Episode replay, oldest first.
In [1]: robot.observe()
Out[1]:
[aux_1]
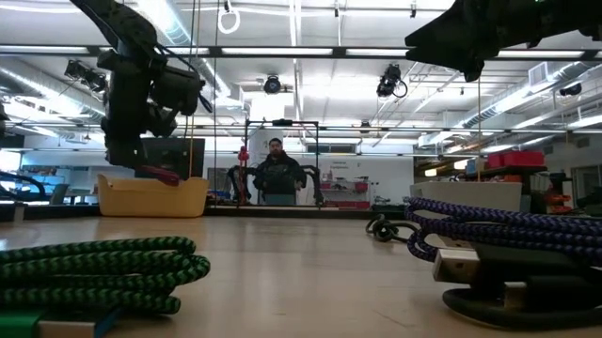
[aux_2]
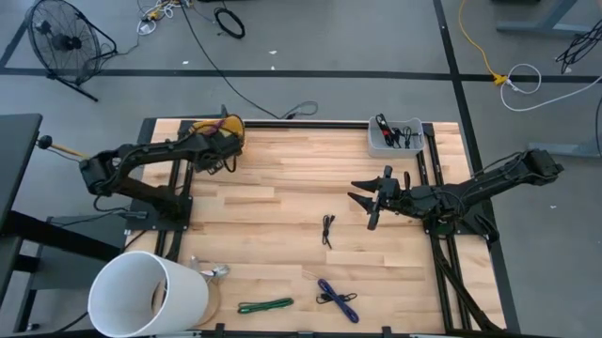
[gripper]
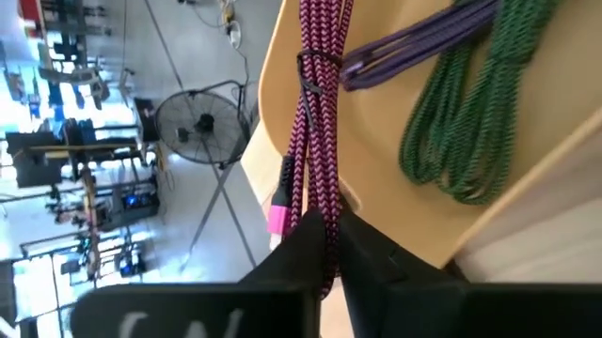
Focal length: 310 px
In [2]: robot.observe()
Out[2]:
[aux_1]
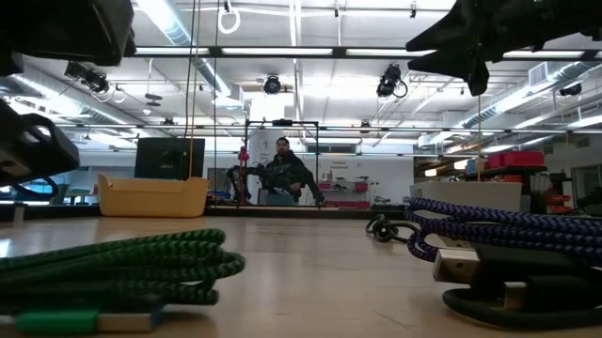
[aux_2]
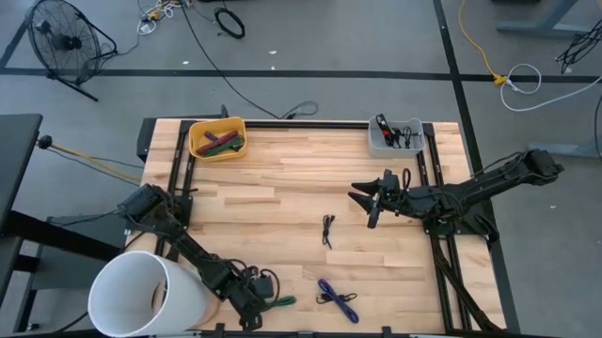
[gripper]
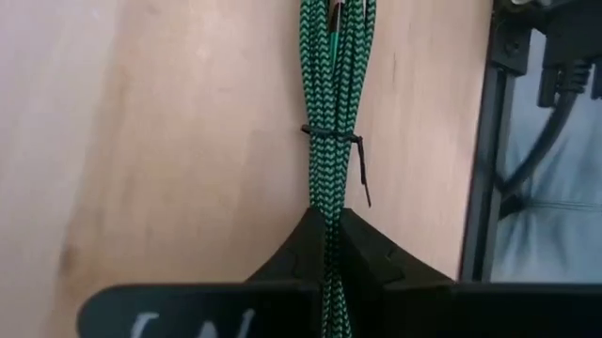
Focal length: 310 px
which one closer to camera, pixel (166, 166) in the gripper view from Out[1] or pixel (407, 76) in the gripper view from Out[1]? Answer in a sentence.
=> Pixel (407, 76) in the gripper view from Out[1] is closer to the camera.
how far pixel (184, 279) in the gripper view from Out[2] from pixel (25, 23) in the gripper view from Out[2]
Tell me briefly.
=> 0.08 m
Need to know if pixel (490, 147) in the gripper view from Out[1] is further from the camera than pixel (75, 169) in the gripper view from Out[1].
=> no
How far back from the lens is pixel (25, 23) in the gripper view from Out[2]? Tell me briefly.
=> Roughly 0.08 m.
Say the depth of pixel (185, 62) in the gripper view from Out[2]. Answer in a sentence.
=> The depth is 0.09 m.
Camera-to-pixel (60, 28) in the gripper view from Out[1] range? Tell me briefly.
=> Roughly 4.56 m.
